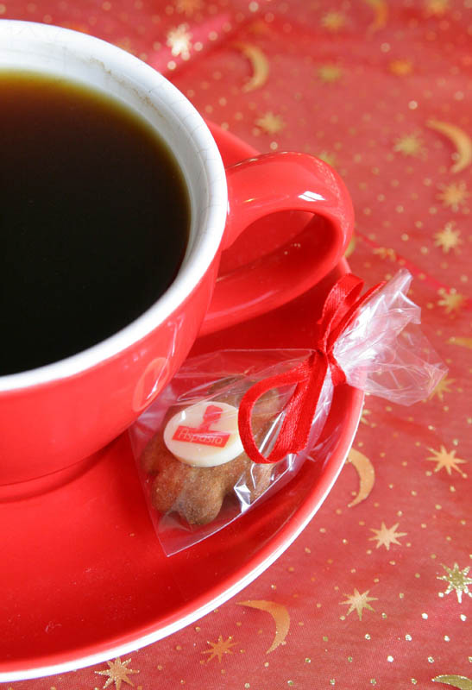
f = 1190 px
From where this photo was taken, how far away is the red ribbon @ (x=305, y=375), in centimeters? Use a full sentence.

The red ribbon @ (x=305, y=375) is at a depth of 32.1 centimeters.

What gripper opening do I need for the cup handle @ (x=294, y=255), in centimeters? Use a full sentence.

The true width of the cup handle @ (x=294, y=255) is 3.3 centimeters.

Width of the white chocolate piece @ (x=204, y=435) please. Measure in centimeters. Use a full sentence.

The width across the white chocolate piece @ (x=204, y=435) works out to 2.0 centimeters.

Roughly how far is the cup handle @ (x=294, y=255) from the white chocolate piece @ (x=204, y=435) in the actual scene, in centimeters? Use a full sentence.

The direct distance between the cup handle @ (x=294, y=255) and the white chocolate piece @ (x=204, y=435) works out to 5.9 centimeters.

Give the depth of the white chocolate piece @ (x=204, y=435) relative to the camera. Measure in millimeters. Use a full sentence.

The range from the camera to the white chocolate piece @ (x=204, y=435) is 321 millimeters.

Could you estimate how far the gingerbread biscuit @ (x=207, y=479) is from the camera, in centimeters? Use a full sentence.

Looking through the camera, the gingerbread biscuit @ (x=207, y=479) is about 31.7 centimeters away.

